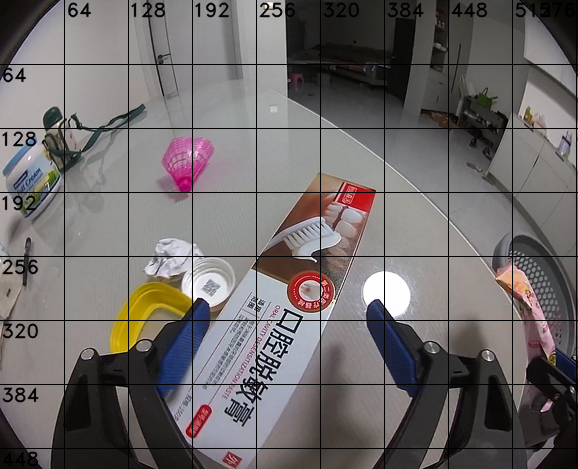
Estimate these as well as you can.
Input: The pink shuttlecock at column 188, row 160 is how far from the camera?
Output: Close to 225 mm.
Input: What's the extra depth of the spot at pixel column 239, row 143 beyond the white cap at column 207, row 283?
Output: The spot at pixel column 239, row 143 sits 143 mm further back.
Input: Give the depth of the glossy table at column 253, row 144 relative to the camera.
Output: I'd say 295 mm.
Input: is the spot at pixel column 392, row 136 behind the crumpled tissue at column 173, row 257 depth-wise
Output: Yes
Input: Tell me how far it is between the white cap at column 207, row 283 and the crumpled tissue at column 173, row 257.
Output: Straight line: 32 mm.
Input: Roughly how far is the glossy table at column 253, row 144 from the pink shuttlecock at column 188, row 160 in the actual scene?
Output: Estimated: 107 mm.
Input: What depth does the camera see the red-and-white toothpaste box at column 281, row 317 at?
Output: Depth: 107 mm.
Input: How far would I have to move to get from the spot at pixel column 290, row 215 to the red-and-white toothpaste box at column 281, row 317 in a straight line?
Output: About 71 mm, straight-line.
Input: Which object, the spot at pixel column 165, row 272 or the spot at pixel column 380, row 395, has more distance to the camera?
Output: Farther: the spot at pixel column 165, row 272
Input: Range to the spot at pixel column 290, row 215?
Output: Approximately 151 mm.
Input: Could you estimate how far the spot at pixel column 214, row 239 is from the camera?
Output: I'd estimate 189 mm.
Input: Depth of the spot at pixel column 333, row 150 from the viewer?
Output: Its depth is about 282 mm.
